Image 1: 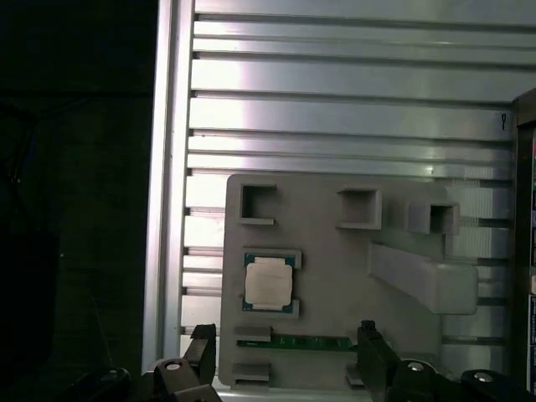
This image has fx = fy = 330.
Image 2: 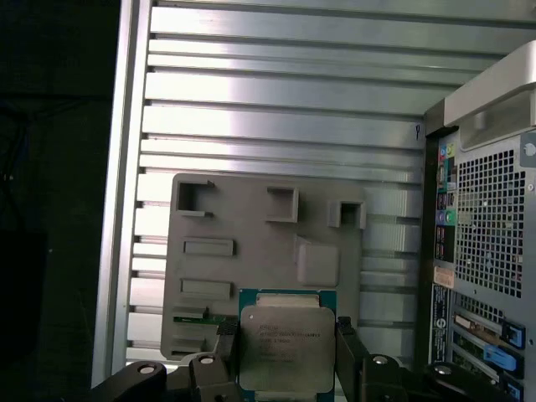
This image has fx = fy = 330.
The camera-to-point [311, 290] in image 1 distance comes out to 32.6 centimeters.
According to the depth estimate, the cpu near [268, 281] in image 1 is 31.2 centimeters from the camera.
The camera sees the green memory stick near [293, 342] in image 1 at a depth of 31.1 centimeters.
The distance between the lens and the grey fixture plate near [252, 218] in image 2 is 37.5 centimeters.
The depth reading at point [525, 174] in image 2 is 23.6 centimeters.
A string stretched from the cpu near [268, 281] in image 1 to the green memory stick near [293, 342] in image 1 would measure 6.2 centimeters.
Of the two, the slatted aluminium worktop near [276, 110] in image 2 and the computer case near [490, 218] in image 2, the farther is the slatted aluminium worktop.
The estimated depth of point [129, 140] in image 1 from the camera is 117.5 centimeters.
